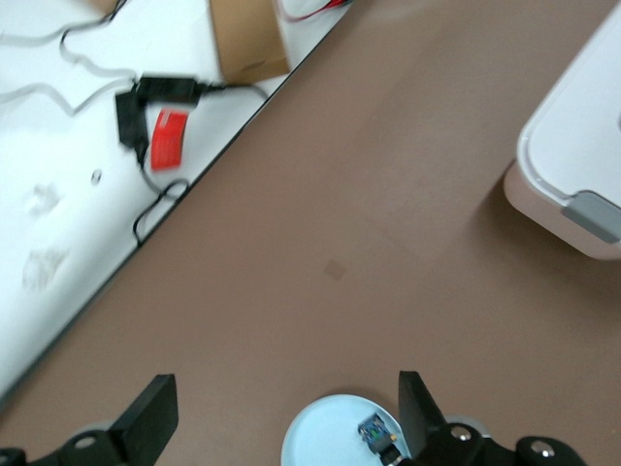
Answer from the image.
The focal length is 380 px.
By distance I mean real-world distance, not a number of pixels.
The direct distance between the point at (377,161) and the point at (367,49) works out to 0.212 meters.
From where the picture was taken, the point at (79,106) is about 0.631 meters away.
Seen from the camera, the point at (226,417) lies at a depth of 0.574 meters.
